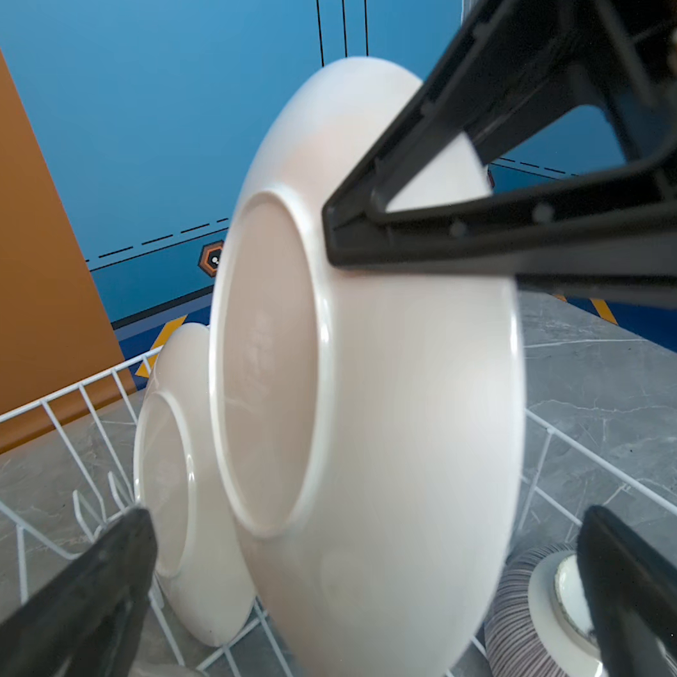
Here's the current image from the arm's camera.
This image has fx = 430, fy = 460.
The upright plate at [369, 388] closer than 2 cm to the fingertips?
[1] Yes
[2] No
2
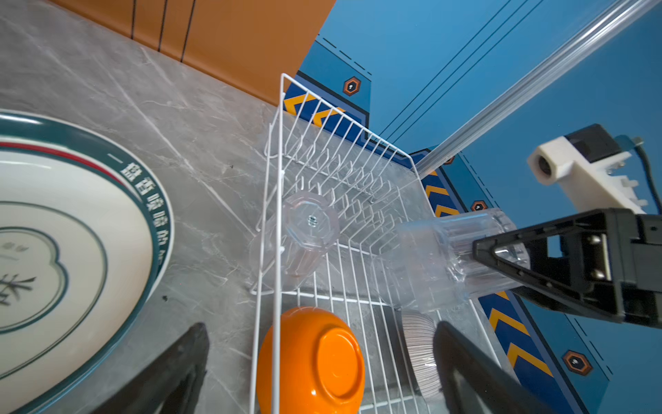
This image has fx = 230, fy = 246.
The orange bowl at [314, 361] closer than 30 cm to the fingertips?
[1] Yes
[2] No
1
